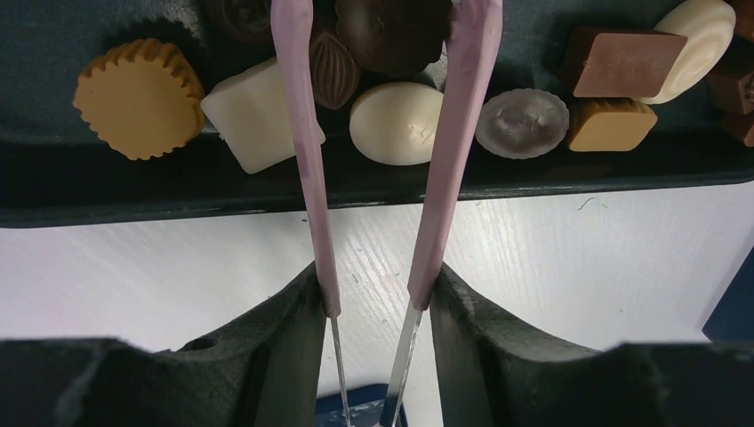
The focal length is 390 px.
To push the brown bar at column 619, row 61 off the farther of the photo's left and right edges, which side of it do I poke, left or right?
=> right
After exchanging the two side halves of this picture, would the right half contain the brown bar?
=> no
